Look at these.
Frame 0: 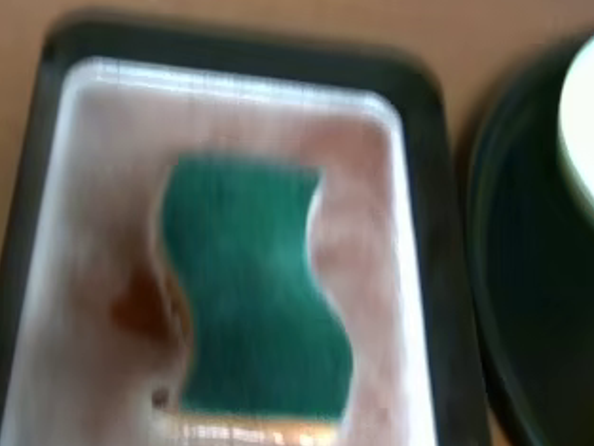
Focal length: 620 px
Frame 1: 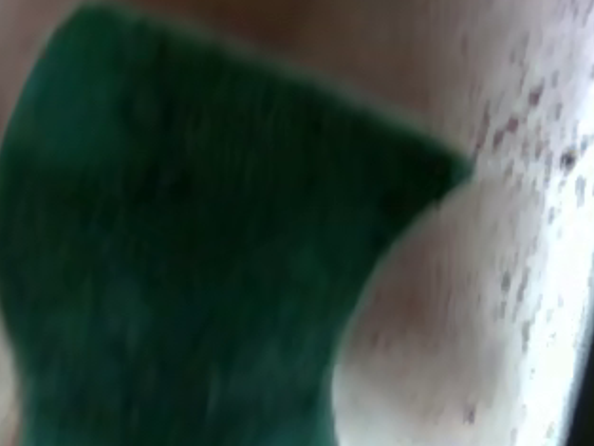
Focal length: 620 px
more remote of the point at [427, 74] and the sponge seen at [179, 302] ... The point at [427, 74]
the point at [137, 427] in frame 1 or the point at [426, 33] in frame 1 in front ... The point at [137, 427] in frame 1
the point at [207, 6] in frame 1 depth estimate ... 11.3 cm
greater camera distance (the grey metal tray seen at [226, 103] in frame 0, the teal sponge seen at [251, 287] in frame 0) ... The grey metal tray
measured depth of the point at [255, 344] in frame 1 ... 10.1 cm
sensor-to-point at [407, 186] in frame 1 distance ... 10.9 cm
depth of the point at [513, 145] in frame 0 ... 34.9 cm
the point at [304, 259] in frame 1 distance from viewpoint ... 10.4 cm
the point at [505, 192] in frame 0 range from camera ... 33.6 cm
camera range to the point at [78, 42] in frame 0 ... 29.3 cm
